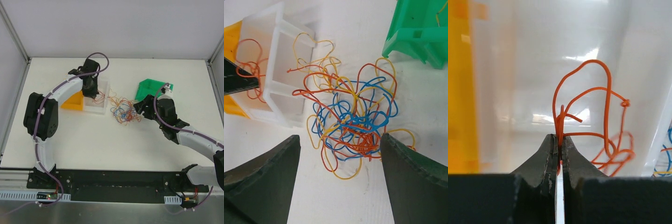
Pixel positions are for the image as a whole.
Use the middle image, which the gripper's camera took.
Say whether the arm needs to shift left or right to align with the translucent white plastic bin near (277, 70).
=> Left
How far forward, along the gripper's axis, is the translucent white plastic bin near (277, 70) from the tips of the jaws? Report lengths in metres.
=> 0.165m
